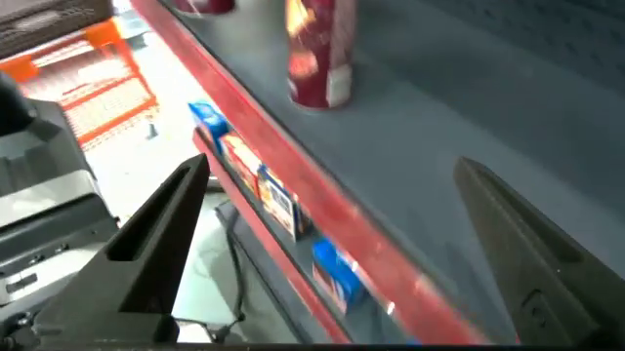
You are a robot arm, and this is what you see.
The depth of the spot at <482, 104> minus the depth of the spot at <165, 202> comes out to 223 millimeters.
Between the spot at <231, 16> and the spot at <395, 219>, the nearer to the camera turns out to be the spot at <395, 219>.
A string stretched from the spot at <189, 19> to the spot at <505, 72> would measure 400 millimeters.
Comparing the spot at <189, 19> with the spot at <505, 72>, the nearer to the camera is the spot at <505, 72>.
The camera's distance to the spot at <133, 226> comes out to 85 millimeters.
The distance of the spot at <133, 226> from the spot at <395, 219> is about 196 millimeters.
